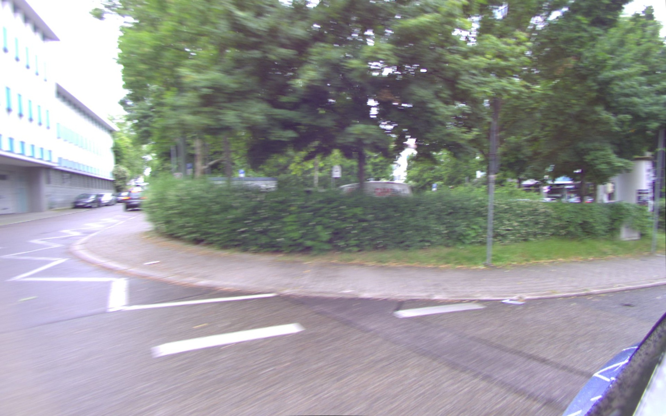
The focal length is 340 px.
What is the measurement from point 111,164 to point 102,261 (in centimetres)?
5562

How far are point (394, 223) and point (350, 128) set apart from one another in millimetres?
3250

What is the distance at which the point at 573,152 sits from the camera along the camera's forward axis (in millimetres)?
11346

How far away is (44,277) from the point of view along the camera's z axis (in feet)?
20.1

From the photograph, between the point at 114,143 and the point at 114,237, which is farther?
the point at 114,143

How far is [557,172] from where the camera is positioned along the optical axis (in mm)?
15355

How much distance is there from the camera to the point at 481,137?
1060cm

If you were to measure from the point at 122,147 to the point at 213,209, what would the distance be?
57.5m

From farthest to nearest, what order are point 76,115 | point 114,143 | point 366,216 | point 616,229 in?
point 114,143 → point 76,115 → point 616,229 → point 366,216

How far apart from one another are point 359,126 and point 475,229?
207 inches

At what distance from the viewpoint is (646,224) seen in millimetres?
12355

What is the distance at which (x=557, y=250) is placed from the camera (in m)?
9.56

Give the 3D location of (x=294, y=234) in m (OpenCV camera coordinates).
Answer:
(-0.78, 0.66, 7.91)

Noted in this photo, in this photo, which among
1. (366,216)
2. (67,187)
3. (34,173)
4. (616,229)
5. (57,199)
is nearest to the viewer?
(366,216)

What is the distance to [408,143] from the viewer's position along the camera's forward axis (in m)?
11.3

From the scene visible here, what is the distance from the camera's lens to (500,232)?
405 inches

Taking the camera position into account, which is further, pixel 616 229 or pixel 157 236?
pixel 616 229

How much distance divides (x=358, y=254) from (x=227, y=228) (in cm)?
320

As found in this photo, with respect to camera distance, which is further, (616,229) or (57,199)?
(57,199)

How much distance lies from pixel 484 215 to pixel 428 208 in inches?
82.4

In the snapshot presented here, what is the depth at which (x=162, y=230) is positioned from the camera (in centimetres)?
1005

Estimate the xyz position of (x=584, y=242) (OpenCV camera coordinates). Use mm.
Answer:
(7655, 1106, 10303)

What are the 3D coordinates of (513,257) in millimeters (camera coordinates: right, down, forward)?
(4681, 1294, 8735)
